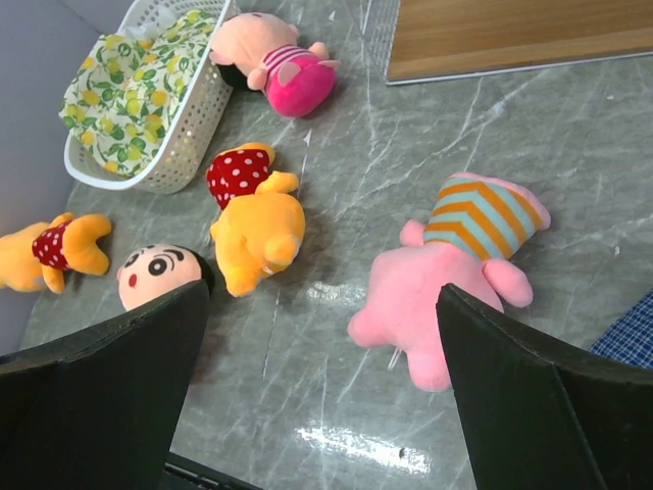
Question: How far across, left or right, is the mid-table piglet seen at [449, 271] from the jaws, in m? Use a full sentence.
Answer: For the fingers to line up with the mid-table piglet seen at [449, 271], the hand should shift 0.097 m right.

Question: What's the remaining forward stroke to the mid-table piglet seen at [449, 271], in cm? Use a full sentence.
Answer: The axial distance from the jaws to the mid-table piglet seen at [449, 271] is 10.9 cm.

